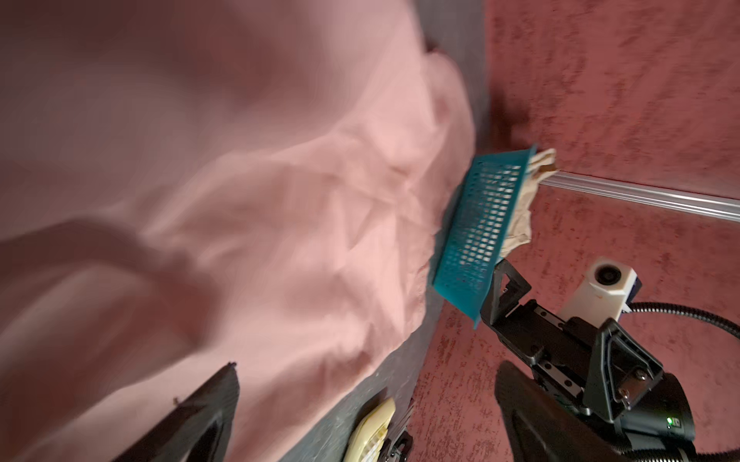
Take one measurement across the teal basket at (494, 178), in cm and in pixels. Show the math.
Physical size ≈ 29.5 cm
Edge pixels: (453, 304), (504, 153)
Size in pixels = √((504 - 453)² + (304 - 153)²) = 159 px
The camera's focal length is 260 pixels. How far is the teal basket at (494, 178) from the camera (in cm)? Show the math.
Depth = focal length · physical size / size in pixels = 260 · 29.5 / 159 = 48.2 cm
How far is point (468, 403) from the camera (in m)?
0.74
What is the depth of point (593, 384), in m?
0.21
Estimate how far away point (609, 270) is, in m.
0.28
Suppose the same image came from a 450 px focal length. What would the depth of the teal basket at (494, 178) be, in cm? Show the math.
Depth = focal length · physical size / size in pixels = 450 · 29.5 / 159 = 83.5 cm
